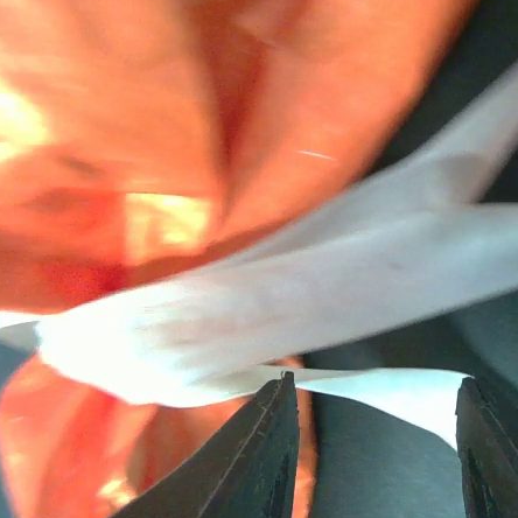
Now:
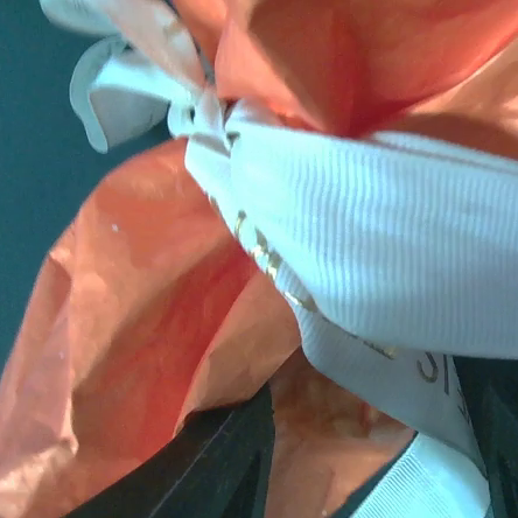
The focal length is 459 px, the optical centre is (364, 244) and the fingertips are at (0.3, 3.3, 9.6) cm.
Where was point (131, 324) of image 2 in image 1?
[47, 472]
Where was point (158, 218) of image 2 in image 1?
[42, 399]
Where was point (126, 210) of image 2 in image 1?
[22, 404]
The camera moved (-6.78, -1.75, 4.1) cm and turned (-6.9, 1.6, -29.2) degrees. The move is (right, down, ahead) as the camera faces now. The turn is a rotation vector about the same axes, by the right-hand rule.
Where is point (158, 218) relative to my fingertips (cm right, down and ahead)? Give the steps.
Same point in image 1: (42, 399)
Lens distortion: small
Without the rotation = (42, 399) rotated by (6.9, -1.6, 29.2) degrees = (5, 165)
Disparity in x = 5 - 158 = -153 px
Pixels from centre = 5 - 364 = -359 px
Depth = (focal length · move right - pixels from centre · move ahead) / disparity = (459 · (-6.78) - (-359) · 4.1) / (-153) = (-3112.02 - (-1471.9)) / (-153) = -1640.12 / (-153) = 10.7 cm
Right of the camera = (x - centre x) · depth / focal length = (158 - 364) · 10.7 / 459 = -4.8 cm
Down from the camera = (y - centre y) · depth / focal length = (218 - 244) · 10.7 / 459 = -0.6 cm
Offset = (right, down, depth) - fingertips = (-4.8, -0.6, 10.7) - (0.3, 3.3, 9.6) = (-5.1, -3.9, 1.1) cm
Is that point where the fingertips would close? no
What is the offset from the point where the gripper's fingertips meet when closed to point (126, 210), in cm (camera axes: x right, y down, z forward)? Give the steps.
Same point in image 1: (22, 404)
Lens distortion: small
Without the rotation = (22, 404) rotated by (6.9, -1.6, 29.2) degrees = (-16, 160)
Disparity in x = -16 - 126 = -142 px
Pixels from centre = -16 - 364 = -380 px
Depth = (focal length · move right - pixels from centre · move ahead) / disparity = (459 · (-6.78) - (-380) · 4.1) / (-142) = (-3112.02 - (-1558)) / (-142) = -1554.02 / (-142) = 10.9 cm
Right of the camera = (x - centre x) · depth / focal length = (126 - 364) · 10.9 / 459 = -5.7 cm
Down from the camera = (y - centre y) · depth / focal length = (210 - 244) · 10.9 / 459 = -0.8 cm
Offset = (right, down, depth) - fingertips = (-5.7, -0.8, 10.9) - (0.3, 3.3, 9.6) = (-6.0, -4.1, 1.3) cm
Is that point where the fingertips would close? no
